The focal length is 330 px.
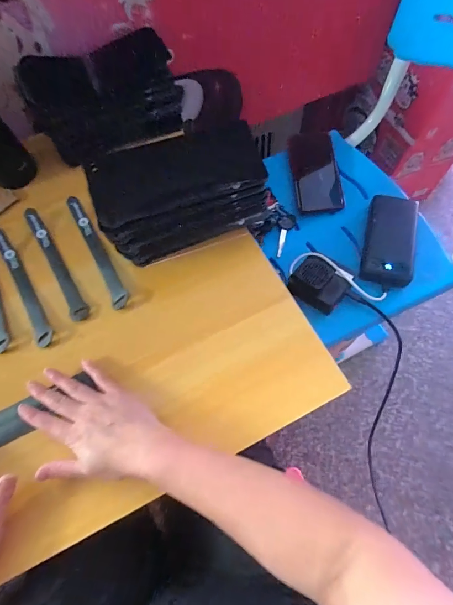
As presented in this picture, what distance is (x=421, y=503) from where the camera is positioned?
761 mm

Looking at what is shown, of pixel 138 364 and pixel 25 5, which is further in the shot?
pixel 25 5

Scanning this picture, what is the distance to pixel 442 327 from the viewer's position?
36.08 inches

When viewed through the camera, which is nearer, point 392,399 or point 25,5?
point 25,5

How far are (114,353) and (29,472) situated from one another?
0.495 ft

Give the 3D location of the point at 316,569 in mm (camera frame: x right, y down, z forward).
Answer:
(72, 213, 262)

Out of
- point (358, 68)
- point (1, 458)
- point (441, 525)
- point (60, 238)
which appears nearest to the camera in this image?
point (1, 458)

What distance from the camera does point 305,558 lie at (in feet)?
0.884

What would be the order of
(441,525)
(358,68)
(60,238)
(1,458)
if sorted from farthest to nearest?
(358,68) > (441,525) > (60,238) > (1,458)

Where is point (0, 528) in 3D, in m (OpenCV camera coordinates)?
(-0.233, 0.233, 0.339)

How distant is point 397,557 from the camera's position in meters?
0.251

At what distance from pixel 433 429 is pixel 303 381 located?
2.137ft

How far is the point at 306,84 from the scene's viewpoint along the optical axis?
0.904 m

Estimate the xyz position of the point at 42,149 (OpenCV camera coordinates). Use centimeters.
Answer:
(-31.0, -25.7, 55.2)

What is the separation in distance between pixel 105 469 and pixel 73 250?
0.298 m

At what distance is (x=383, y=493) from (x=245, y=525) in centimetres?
63.4

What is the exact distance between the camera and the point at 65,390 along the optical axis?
1.216ft

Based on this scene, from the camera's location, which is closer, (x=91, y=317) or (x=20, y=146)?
(x=91, y=317)

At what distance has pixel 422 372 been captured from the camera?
866 millimetres

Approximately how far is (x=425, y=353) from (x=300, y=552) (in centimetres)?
78.2

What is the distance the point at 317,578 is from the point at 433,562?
0.701 meters

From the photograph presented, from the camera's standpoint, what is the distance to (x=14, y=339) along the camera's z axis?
41.8 cm

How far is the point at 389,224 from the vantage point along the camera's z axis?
1.741 ft
